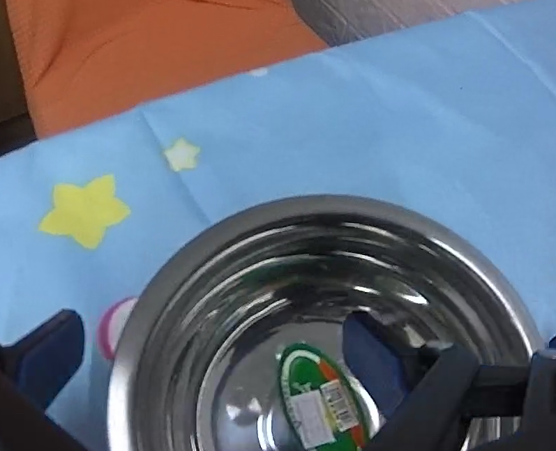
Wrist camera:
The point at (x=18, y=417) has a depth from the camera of 3 inches.
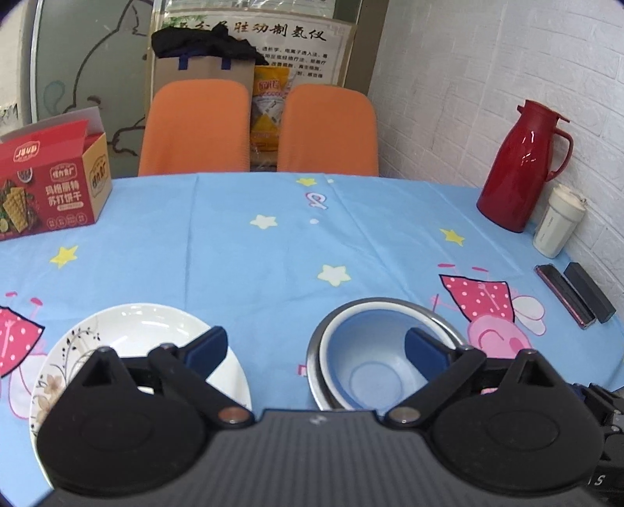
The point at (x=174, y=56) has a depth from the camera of 32 inches.
